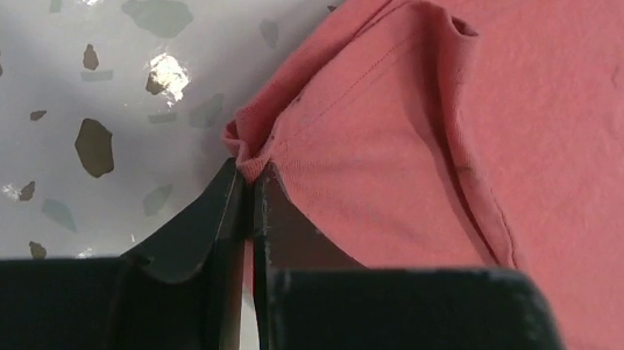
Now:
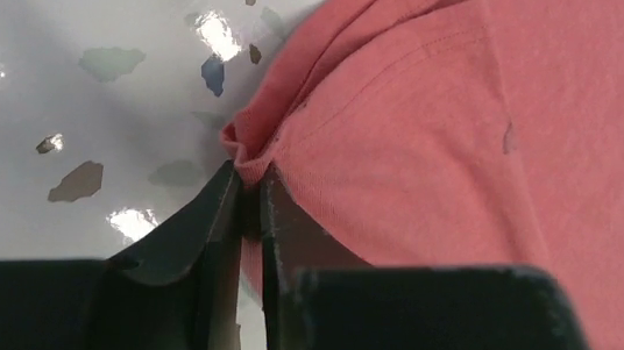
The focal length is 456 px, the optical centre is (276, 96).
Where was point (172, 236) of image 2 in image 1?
on the gripper
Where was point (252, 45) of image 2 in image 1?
[32, 243]
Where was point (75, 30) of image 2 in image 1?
out of view
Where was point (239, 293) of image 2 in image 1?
on the gripper
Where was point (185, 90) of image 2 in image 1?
out of view
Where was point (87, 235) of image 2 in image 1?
out of view
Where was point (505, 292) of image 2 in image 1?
on the gripper
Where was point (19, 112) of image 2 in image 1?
out of view
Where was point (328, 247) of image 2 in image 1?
on the gripper
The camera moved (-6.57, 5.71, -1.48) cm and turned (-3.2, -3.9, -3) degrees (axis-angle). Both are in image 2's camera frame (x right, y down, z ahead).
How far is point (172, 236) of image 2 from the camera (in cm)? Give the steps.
Match in image 1: it moves with the camera, so can't triangulate
Estimated depth ≈ 8.5 cm
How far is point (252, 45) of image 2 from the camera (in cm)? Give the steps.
Match in image 1: (32, 243)
Lens distortion: small
Without the rotation = (32, 243) rotated by (3.2, 3.9, 3) degrees = (68, 200)
Parallax in x = 68 - 252 = -184 px
Pixels from centre = 68 - 276 = -208 px
Depth = (focal length * move right - pixels from centre * move ahead) / parallax = (456 * (-6.57) - (-208) * (-1.48)) / (-184) = (-2995.92 - 307.84) / (-184) = -3303.76 / (-184) = 18.0 cm
